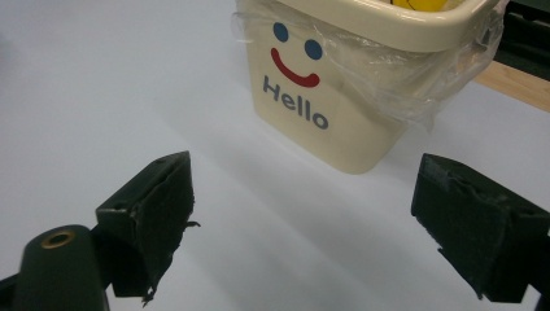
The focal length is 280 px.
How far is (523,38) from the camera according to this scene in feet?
5.312

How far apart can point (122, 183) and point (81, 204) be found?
34 mm

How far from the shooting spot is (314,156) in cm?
25.9

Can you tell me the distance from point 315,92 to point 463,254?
150mm

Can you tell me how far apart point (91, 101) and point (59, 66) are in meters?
0.086

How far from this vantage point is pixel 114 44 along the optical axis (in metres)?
0.360

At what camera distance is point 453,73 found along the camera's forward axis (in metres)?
0.165

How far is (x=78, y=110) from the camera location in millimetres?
290

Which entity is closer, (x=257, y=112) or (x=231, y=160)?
(x=231, y=160)

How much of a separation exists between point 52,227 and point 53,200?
0.082ft

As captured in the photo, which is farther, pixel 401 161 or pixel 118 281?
pixel 401 161

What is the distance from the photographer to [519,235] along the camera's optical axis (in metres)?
0.061

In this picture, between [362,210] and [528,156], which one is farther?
[528,156]

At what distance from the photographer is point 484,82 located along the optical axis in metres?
0.358

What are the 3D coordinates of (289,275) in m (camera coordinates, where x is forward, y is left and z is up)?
(0.198, -0.011, -0.084)

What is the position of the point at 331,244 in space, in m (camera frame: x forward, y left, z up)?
(0.211, -0.043, -0.066)

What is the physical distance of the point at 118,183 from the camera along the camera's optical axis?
240mm
